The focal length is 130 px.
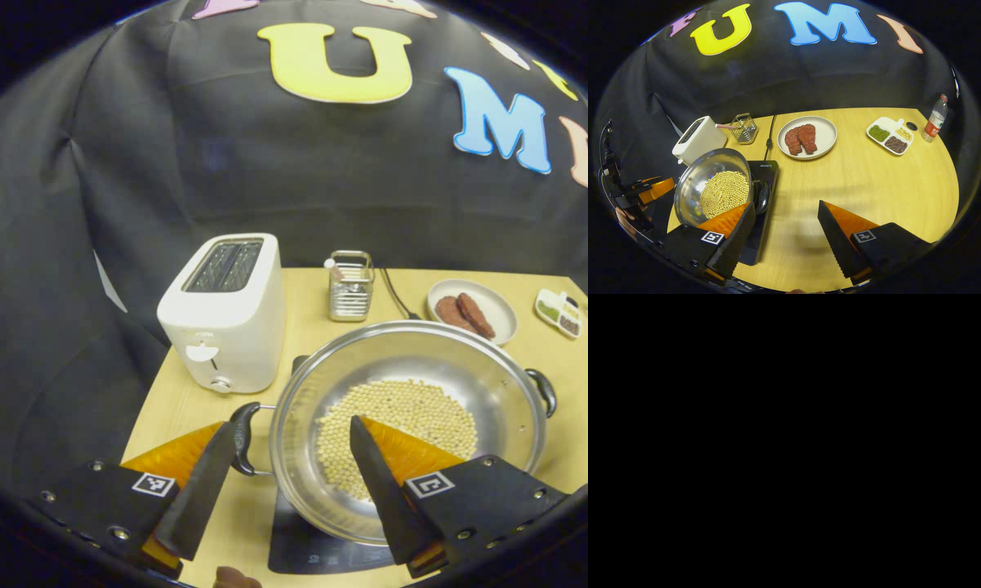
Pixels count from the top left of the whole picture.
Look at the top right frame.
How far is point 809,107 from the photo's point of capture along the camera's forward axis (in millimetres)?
584

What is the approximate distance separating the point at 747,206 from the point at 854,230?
11.1cm

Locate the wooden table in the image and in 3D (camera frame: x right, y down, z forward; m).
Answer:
(871, 183), at (0.224, 0.107, 0.274)

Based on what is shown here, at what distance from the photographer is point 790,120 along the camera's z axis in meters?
0.57

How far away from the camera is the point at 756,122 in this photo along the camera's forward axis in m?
0.64

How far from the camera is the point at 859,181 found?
0.959 ft

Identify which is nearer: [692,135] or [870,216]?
[870,216]

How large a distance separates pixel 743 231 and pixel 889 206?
1.060 ft

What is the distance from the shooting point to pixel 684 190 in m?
0.27

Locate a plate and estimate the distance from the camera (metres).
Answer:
(824,136), 0.438 metres

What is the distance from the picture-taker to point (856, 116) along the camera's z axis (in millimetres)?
483

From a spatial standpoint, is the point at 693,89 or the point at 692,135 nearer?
the point at 692,135

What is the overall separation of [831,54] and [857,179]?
51.2 centimetres

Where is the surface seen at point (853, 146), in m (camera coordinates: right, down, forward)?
(0.221, -0.003, 0.380)

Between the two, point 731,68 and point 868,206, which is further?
point 731,68

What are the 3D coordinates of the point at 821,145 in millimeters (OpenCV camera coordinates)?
(120, -4, 414)

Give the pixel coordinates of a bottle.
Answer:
(935, 119)

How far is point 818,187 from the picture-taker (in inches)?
12.63

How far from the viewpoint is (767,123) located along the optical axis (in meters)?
0.60

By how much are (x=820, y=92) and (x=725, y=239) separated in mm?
606
